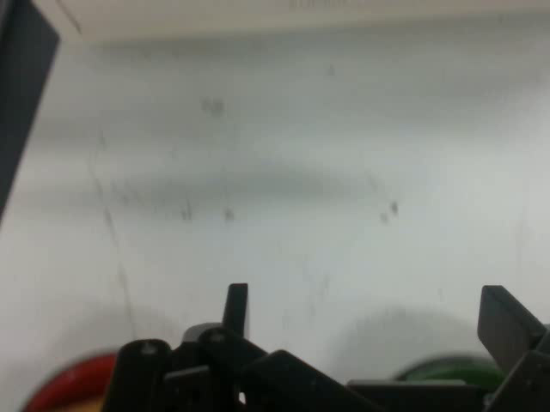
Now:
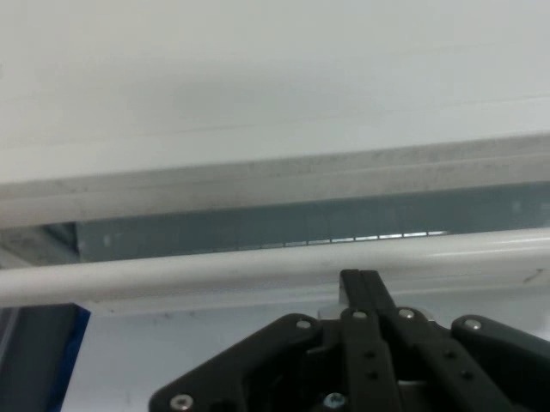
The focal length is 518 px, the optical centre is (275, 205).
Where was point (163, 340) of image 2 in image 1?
[132, 70]
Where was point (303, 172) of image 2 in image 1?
out of view
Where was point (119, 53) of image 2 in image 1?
out of view
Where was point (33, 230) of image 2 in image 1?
out of view
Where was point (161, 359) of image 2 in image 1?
[129, 89]
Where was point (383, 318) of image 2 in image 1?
on the gripper
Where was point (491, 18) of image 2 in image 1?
out of view
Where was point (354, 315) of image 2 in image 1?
on the gripper
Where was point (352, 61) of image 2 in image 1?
out of view
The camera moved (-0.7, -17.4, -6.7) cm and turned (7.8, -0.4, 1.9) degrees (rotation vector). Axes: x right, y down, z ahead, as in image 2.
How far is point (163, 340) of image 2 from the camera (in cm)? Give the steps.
Match in image 1: (132, 70)
Lens distortion: small
Corrected for the turn = (132, 70) rotated by (-7.8, 0.4, -1.9) degrees = (136, 148)
Shift in y = 148 − 340 = -192 px
Pixels from centre = 148 − 205 = -57 px
Depth = (focal length × move down − pixels from centre × move ahead) ÷ shift = (518 × (-17.4) − (-57) × (-6.7)) ÷ (-192) = (-9013.2 − 381.9) ÷ (-192) = -9395.1 ÷ (-192) = 48.9 cm
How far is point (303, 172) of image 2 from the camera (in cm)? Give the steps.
Match in image 1: out of view, so can't triangulate
Depth by eye ≈ 26.1 cm
